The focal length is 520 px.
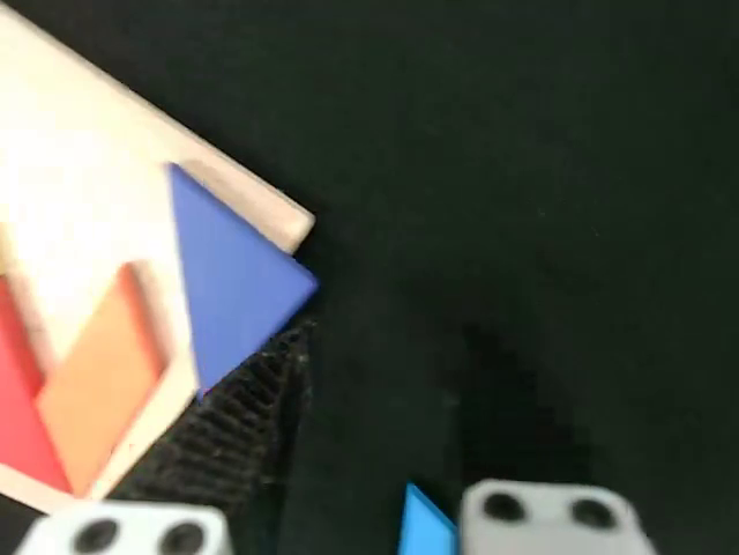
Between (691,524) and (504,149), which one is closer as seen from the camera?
(504,149)

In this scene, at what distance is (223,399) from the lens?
0.101 meters

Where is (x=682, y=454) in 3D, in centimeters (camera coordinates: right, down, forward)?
(11.4, 6.6, 18.7)

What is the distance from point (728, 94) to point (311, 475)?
0.172 metres

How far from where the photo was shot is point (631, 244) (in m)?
0.161

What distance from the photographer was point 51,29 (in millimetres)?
129

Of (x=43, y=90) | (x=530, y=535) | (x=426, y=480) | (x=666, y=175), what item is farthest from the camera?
(x=426, y=480)

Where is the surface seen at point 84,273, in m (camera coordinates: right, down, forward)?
(-0.077, 0.001, 0.146)

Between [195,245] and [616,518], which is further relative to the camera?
[195,245]

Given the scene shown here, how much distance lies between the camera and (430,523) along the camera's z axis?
0.575ft

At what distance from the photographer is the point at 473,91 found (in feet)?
0.470

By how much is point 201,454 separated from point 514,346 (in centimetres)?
11.0

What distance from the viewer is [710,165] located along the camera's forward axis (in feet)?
0.513

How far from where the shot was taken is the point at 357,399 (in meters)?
0.168

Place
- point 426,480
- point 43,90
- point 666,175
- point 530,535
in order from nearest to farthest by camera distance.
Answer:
point 530,535
point 43,90
point 666,175
point 426,480

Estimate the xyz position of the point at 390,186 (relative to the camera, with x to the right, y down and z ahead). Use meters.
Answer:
(0.008, -0.023, 0.149)

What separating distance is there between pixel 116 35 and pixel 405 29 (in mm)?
73

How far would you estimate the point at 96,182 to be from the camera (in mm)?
139

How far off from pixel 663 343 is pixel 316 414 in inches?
4.55

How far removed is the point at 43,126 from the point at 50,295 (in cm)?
4.6

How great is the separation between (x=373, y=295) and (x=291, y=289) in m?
0.032

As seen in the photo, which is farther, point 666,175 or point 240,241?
point 666,175

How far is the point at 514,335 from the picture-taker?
16.7 cm
